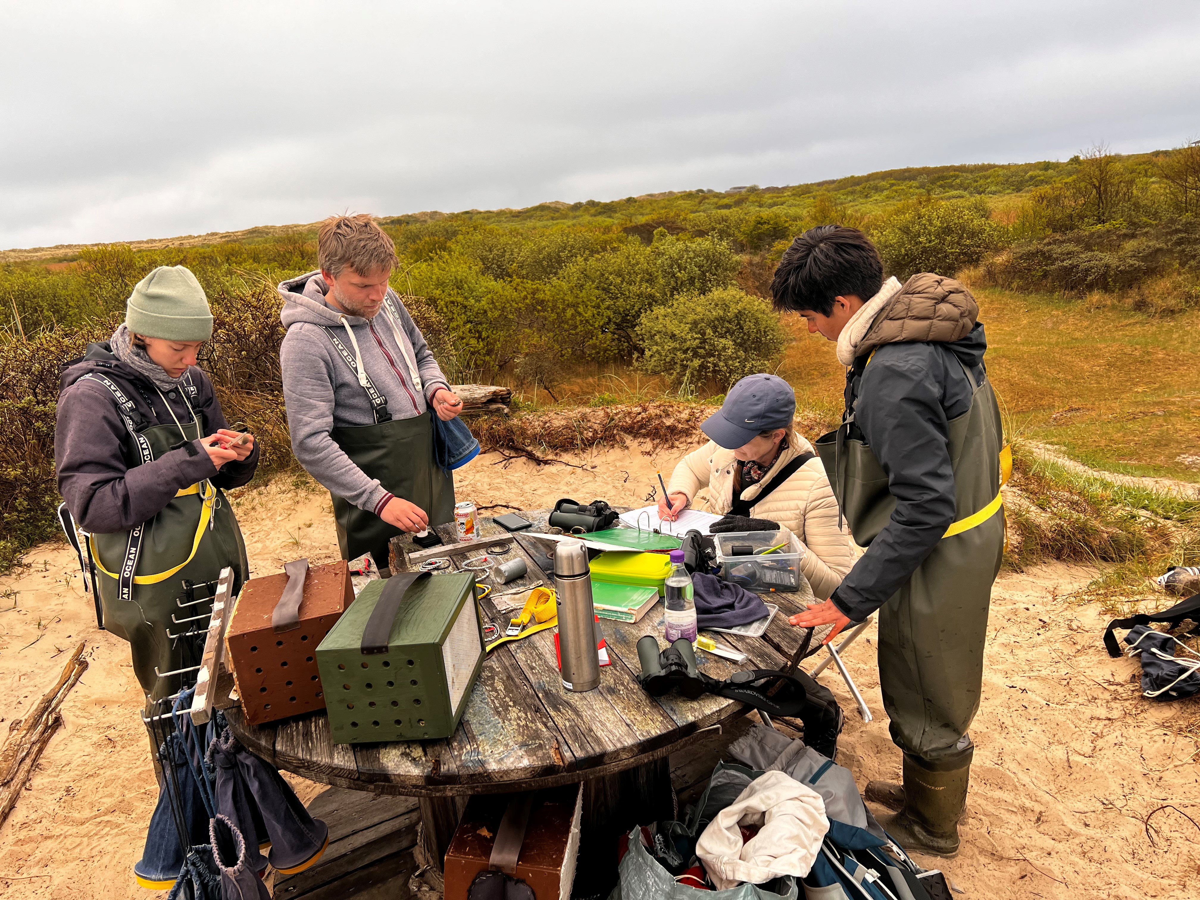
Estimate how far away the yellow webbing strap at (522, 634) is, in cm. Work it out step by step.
Edges: (485, 648), (557, 620)
True span across the view: about 24.9 cm
Span in the image = sqrt((557 - 485)^2 + (648 - 620)^2) = 77 px
Focal length: about 670 px
Distance = focal length * true span / span in the image = 670 * 24.9 / 77 = 216.7 cm
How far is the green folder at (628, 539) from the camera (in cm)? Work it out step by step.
Edges: (576, 537), (678, 538)
True span across the view: about 38.7 cm
Span in the image = sqrt((678 - 576)^2 + (538 - 537)^2) = 102 px
Distance = focal length * true span / span in the image = 670 * 38.7 / 102 = 254.2 cm
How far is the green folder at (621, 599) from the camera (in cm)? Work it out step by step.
Edges: (591, 592), (658, 599)
True span across the view: about 22.5 cm
Span in the image = sqrt((658 - 591)^2 + (599 - 592)^2) = 67 px
Distance = focal length * true span / span in the image = 670 * 22.5 / 67 = 225.0 cm
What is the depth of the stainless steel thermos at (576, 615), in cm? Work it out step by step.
Edges: (571, 539), (581, 691)
True span across the view: about 40.0 cm
Span in the image = sqrt((581 - 571)^2 + (691 - 539)^2) = 152 px
Distance = focal length * true span / span in the image = 670 * 40.0 / 152 = 176.3 cm
